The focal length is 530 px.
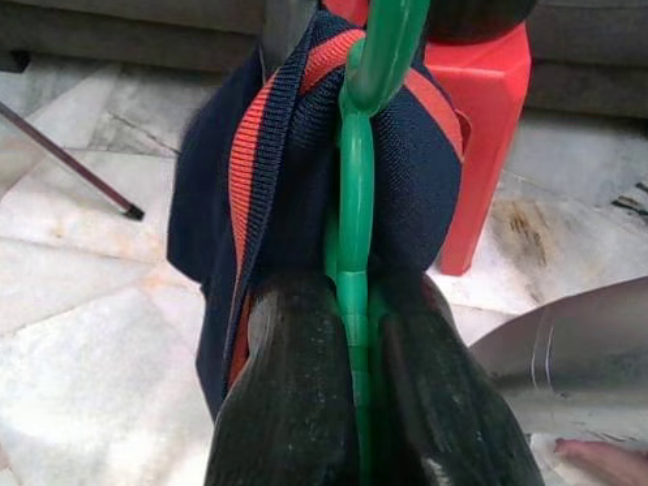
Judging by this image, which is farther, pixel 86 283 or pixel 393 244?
pixel 86 283

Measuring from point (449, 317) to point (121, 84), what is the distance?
124.7 cm

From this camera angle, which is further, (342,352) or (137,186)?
(137,186)

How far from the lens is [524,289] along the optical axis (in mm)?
936

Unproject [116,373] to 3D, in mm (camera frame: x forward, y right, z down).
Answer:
(849, -339, 214)

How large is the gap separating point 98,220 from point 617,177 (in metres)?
1.021

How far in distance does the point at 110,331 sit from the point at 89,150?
1.337 feet

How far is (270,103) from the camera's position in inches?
3.52

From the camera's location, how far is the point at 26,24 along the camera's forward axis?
1031mm

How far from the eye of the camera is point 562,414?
1.141 ft

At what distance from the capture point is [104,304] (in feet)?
2.982

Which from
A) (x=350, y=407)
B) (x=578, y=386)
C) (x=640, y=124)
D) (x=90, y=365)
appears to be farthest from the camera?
(x=640, y=124)

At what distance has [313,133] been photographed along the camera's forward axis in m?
0.088

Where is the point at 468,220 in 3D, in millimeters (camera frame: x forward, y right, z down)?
(842, 229, -34)

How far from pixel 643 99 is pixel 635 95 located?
0.022m

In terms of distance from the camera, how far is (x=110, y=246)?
0.966 metres

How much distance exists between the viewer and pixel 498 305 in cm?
92.0

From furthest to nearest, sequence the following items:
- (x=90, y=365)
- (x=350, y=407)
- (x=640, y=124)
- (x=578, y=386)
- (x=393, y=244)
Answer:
(x=640, y=124), (x=90, y=365), (x=578, y=386), (x=393, y=244), (x=350, y=407)

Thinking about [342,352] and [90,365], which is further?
[90,365]

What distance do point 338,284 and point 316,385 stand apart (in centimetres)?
2.7

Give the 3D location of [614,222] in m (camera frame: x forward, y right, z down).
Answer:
(1.015, 0.553, -0.039)

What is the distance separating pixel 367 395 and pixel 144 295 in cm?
91.1

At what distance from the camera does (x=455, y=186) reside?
0.114m
